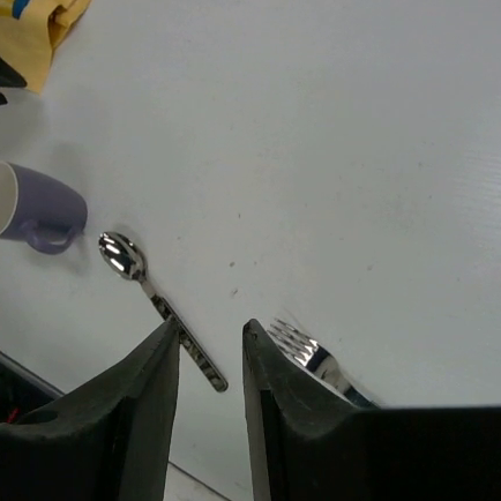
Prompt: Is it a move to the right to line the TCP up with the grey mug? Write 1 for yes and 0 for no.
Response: 0

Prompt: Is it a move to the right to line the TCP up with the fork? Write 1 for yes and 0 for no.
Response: 1

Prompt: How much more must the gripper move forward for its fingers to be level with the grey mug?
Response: Approximately 0.260 m.

